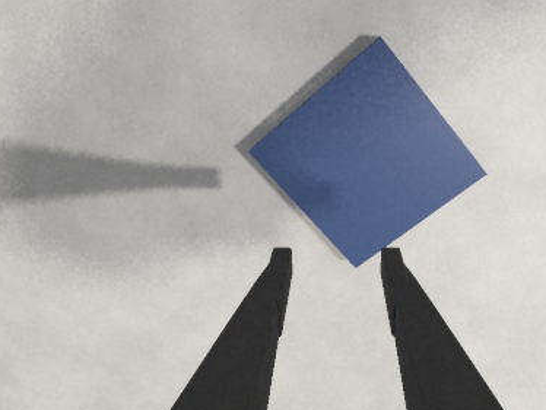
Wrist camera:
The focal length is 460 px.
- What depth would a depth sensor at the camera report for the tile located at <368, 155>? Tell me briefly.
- Maybe 20.0 centimeters.
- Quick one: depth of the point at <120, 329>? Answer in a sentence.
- The point at <120, 329> sits about 27.0 centimeters away.
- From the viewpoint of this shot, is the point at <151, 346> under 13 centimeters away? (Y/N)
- N.
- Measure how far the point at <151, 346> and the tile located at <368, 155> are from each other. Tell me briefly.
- About 16.4 centimeters.
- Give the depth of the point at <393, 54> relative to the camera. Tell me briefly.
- Depth: 18.3 centimeters.
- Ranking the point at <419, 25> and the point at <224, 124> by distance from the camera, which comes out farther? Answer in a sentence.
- I think the point at <224, 124>.
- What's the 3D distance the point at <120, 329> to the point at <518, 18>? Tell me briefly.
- Estimated: 25.1 centimeters.
